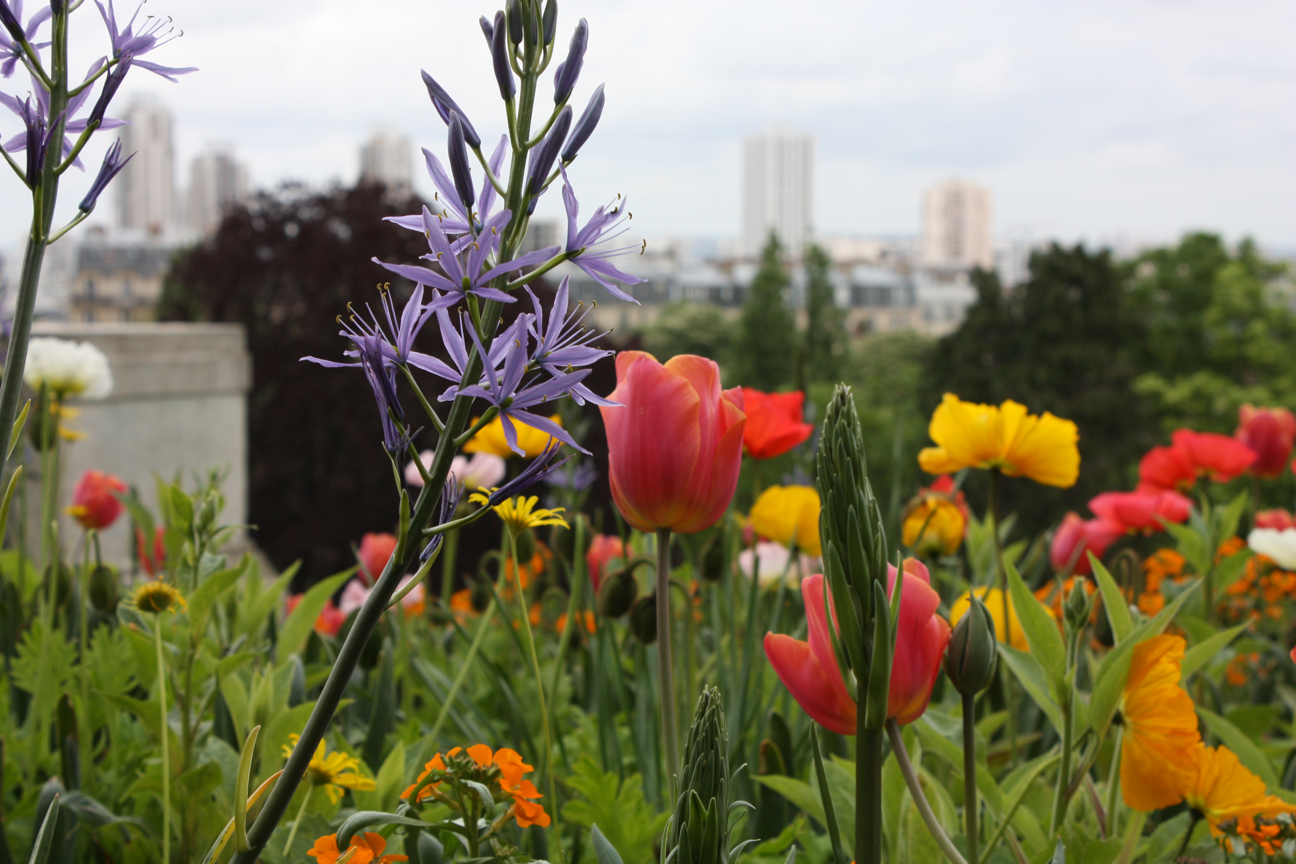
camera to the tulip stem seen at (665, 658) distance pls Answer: 60.0 centimetres
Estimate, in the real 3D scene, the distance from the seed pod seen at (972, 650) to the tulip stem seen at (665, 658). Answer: 12.9 centimetres
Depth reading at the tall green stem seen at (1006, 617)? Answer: 69.7 centimetres
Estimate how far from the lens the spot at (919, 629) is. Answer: 57.0 centimetres
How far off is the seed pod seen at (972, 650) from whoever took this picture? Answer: 58.2 centimetres
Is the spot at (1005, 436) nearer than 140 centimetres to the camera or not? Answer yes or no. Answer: yes
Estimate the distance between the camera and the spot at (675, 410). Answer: 60.0 centimetres
